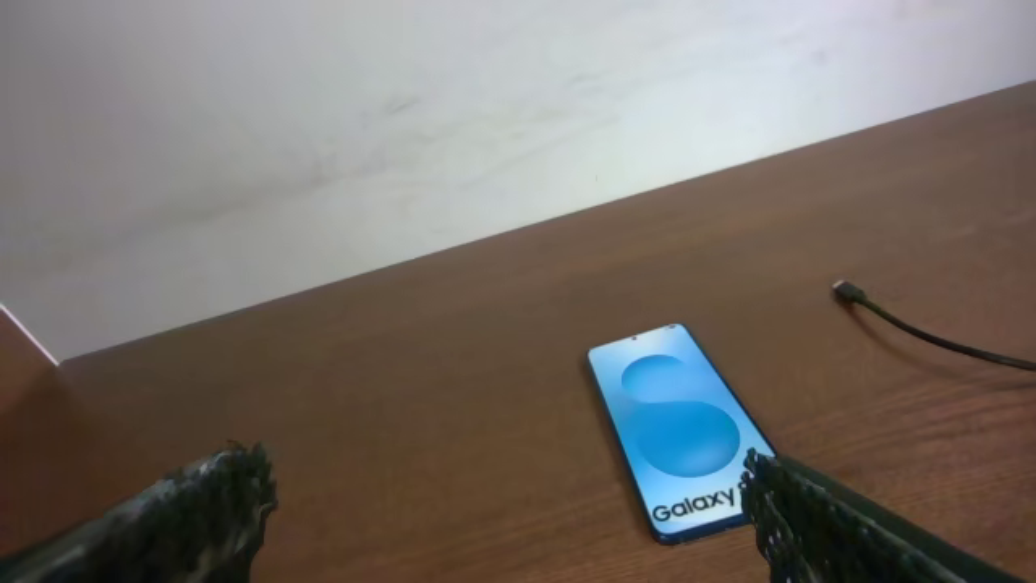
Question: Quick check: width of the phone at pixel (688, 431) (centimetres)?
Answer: 7.4 centimetres.

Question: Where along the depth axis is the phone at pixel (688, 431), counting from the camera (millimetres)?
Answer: 299 millimetres.

